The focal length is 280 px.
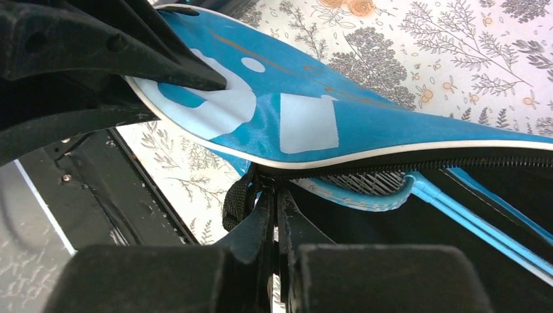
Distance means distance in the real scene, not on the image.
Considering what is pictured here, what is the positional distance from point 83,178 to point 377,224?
1.227ft

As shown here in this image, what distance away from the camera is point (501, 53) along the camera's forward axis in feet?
1.082

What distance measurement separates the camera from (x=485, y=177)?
0.286 metres

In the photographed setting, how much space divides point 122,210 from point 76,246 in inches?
2.92

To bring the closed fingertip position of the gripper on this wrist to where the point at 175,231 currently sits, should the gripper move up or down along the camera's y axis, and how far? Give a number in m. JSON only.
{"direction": "down", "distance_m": 0.070}

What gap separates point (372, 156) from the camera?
0.426 feet

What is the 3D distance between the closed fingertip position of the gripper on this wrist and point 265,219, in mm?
51

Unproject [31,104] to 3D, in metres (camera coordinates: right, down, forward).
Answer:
(-0.102, -0.023, 0.115)

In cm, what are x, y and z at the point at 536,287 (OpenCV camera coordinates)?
(24.8, 12.4, 27.0)

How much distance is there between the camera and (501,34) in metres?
0.333

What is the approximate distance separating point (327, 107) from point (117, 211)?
0.326 m

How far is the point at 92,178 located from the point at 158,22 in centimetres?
28.9

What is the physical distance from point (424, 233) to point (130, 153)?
366 mm

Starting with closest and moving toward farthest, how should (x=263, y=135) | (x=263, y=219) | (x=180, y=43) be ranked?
(x=263, y=219)
(x=263, y=135)
(x=180, y=43)

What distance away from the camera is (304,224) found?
9.3 centimetres

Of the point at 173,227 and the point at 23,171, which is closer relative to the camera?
the point at 173,227

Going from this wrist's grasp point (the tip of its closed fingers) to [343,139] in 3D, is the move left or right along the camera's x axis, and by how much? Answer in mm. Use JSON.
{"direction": "right", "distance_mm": 32}

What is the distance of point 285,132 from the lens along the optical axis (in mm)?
139

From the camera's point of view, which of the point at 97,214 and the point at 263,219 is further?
the point at 97,214

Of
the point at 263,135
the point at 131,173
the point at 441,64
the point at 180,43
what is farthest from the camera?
the point at 131,173

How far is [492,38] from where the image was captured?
1.095 feet

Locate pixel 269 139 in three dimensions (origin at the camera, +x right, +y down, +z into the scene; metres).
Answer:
(-0.005, -0.010, 0.136)

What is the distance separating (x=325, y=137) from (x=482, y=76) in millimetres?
303

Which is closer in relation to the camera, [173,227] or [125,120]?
[125,120]

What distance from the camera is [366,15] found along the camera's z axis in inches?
14.05

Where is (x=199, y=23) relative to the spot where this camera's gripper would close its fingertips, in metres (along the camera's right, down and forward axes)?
(-0.058, -0.119, 0.059)

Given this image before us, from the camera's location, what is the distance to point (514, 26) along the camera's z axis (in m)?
0.332
